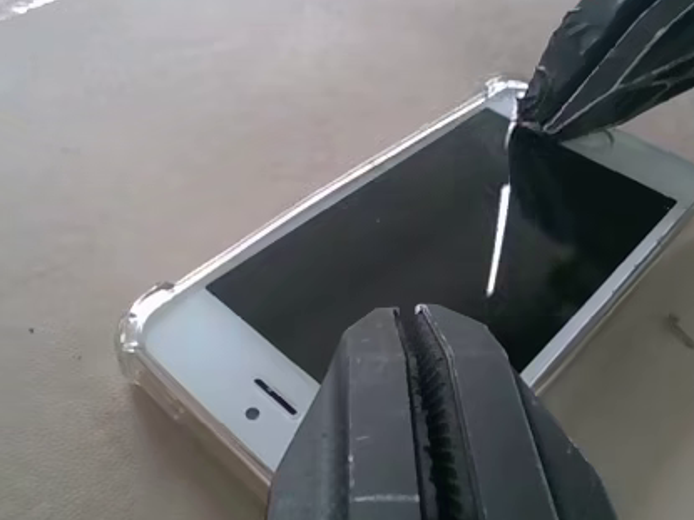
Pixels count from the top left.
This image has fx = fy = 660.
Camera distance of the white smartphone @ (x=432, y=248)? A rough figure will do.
14 centimetres
